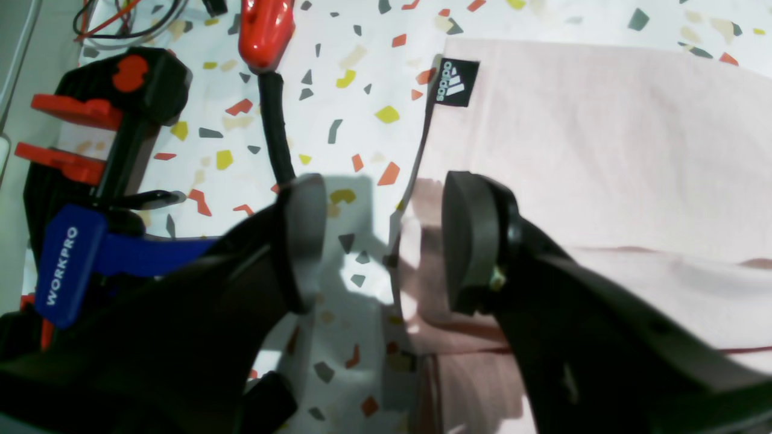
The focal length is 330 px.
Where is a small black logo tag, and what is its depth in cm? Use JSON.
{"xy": [456, 70], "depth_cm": 16.2}
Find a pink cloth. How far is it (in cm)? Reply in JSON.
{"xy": [620, 133], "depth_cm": 15.0}
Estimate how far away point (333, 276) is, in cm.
16.4
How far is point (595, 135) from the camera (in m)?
0.15
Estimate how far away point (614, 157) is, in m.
0.15
